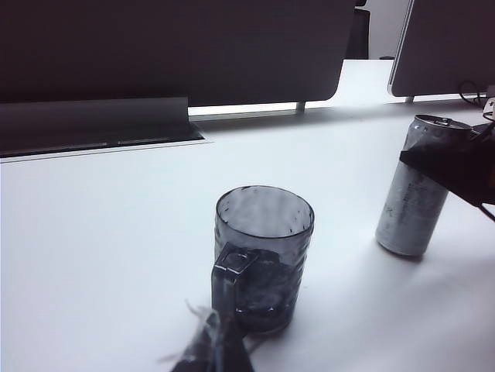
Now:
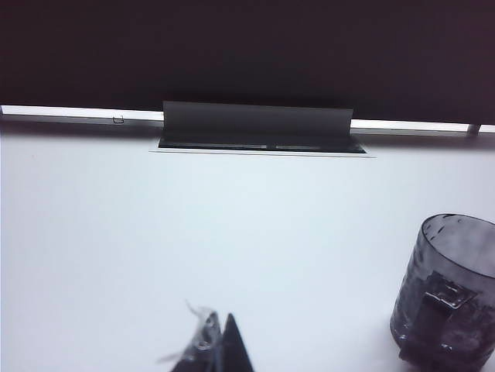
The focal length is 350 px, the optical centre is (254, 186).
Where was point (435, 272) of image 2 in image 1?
[228, 243]
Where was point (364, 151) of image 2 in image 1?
[203, 137]
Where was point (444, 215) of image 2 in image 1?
[241, 189]
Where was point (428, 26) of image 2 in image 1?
[243, 13]
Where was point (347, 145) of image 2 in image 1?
[187, 133]
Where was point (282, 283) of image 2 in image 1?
[104, 288]
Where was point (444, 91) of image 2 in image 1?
[269, 73]
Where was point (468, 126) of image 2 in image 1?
[296, 104]
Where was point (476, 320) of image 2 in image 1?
[269, 278]
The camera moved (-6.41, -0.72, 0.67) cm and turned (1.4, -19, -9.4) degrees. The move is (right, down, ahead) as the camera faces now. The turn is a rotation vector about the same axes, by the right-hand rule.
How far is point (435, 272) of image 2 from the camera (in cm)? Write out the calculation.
Match in image 1: (228, 243)
Lens distortion: small
With the camera's turn undone = (228, 243) rotated by (-1.4, 19, 9.4) degrees = (336, 258)
Parallax in x = 336 - 435 = -99 px
Pixels from centre = 336 - 254 = 82 px
Depth = (focal length * move right - pixels from centre * move ahead) / parallax = (350 * (-6.41) - 82 * 0.67) / (-99) = (-2243.5 - 54.94) / (-99) = -2298.44 / (-99) = 23.2 cm
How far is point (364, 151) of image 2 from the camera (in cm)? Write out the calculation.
Match in image 1: (203, 137)
Lens distortion: small
With the camera's turn undone = (203, 137) rotated by (-1.4, 19, 9.4) degrees = (328, 147)
Parallax in x = 328 - 364 = -36 px
Pixels from centre = 328 - 254 = 74 px
Depth = (focal length * move right - pixels from centre * move ahead) / parallax = (350 * (-6.41) - 74 * 0.67) / (-36) = (-2243.5 - 49.58) / (-36) = -2293.08 / (-36) = 63.7 cm
